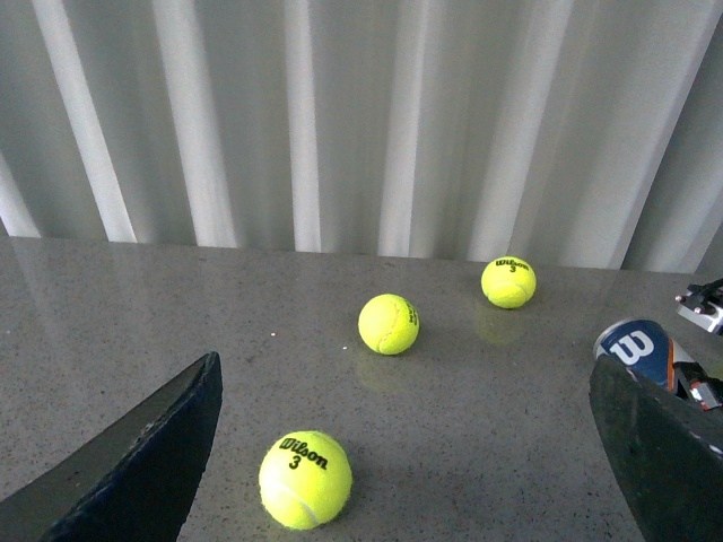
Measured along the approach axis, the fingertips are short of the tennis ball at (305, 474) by 124 millimeters.
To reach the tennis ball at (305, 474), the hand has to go left.
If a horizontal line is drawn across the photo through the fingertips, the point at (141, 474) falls below it.
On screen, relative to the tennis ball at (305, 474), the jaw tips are higher.
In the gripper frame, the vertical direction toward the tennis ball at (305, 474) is down.
